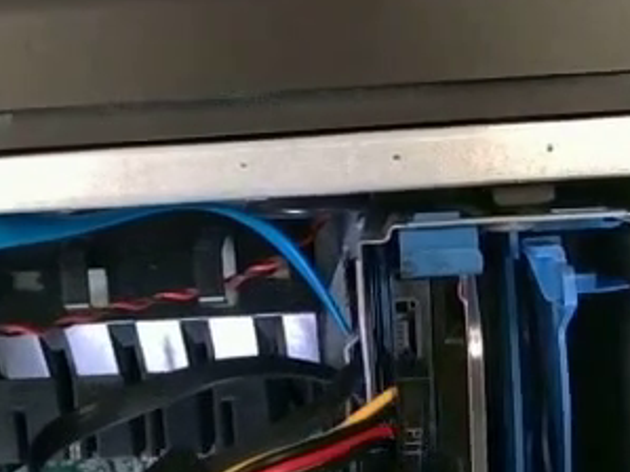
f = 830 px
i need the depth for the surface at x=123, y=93 156 millimeters.
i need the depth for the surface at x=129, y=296 226 millimeters.
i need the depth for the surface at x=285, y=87 153 millimeters.
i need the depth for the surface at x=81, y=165 160 millimeters.
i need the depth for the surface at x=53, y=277 233 millimeters.
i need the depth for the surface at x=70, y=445 243 millimeters.
